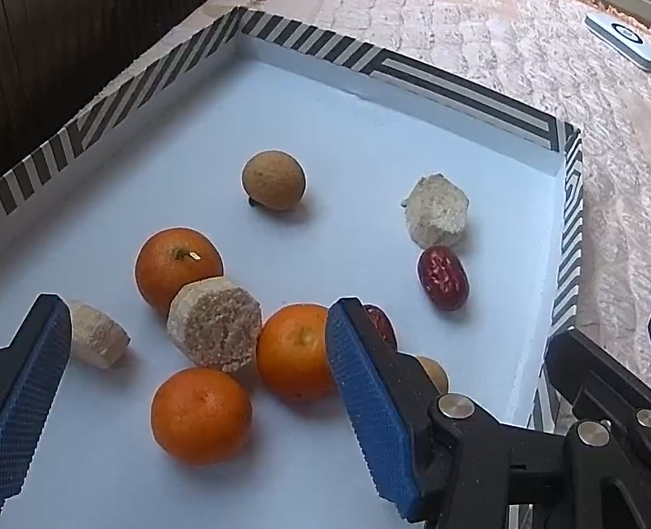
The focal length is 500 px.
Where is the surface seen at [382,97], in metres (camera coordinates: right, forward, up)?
(0.037, 0.292, 0.098)

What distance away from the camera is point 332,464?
166mm

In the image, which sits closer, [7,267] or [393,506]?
[393,506]

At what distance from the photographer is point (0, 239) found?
181 mm

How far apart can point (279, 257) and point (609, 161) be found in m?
0.248

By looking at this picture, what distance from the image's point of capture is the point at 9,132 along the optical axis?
340 mm

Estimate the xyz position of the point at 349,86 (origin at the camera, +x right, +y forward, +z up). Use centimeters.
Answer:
(1.7, 29.5, 10.7)

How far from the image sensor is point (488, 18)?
16.79 inches

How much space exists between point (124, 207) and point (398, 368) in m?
0.165

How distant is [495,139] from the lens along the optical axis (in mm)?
282

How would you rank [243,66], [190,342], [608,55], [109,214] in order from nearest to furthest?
[190,342]
[109,214]
[243,66]
[608,55]

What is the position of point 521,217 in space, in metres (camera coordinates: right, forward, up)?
(0.106, 0.256, 0.021)

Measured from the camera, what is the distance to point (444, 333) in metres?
0.206

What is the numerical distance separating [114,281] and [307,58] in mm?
184

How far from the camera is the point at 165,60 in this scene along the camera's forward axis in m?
0.237

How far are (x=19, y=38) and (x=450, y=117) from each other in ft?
1.063

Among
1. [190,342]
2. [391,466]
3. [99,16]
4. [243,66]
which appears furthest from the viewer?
[99,16]

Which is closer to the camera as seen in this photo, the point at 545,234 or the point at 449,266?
the point at 449,266

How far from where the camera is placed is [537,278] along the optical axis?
232 mm

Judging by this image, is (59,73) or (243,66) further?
(59,73)

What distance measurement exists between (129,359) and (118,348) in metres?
0.012

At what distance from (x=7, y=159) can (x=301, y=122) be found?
260 millimetres

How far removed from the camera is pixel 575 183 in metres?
0.236
